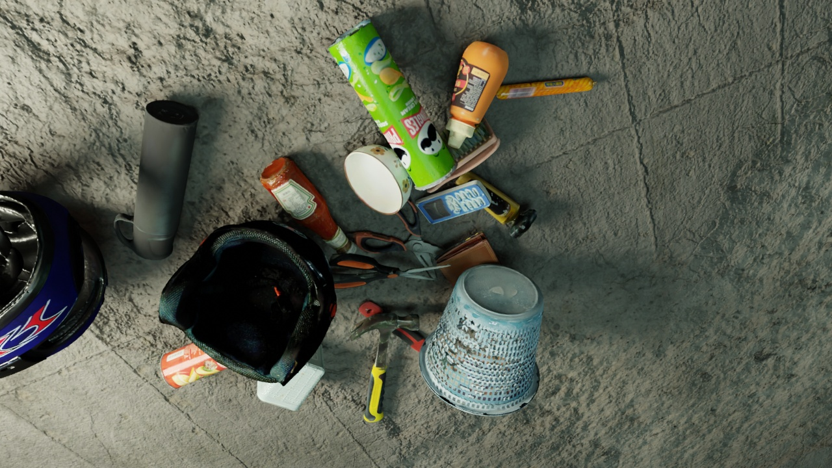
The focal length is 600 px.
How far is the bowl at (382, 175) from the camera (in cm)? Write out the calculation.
Opposite edges: (358, 148), (398, 212)
Real size across the line of sight ≈ 11.5 cm
Size in the image = √((398 - 358)² + (212 - 148)²) = 75 px
Distance = focal length × real size / size in the image = 600 × 11.5 / 75 = 92.0 cm
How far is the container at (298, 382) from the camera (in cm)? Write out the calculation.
Opposite edges: (257, 396), (322, 359)
Real size across the line of sight ≈ 14.3 cm
Size in the image = √((322 - 257)² + (396 - 359)²) = 75 px
Distance = focal length × real size / size in the image = 600 × 14.3 / 75 = 114.4 cm
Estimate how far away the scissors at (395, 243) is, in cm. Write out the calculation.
Opposite edges: (396, 212), (435, 279)
Real size across the line of sight ≈ 13.5 cm
Size in the image = √((435 - 396)² + (279 - 212)²) = 78 px
Distance = focal length × real size / size in the image = 600 × 13.5 / 78 = 103.8 cm
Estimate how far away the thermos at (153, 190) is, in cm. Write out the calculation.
Opposite edges: (179, 102), (139, 255)
Real size across the line of sight ≈ 23.1 cm
Size in the image = √((179 - 139)² + (255 - 102)²) = 158 px
Distance = focal length × real size / size in the image = 600 × 23.1 / 158 = 87.7 cm
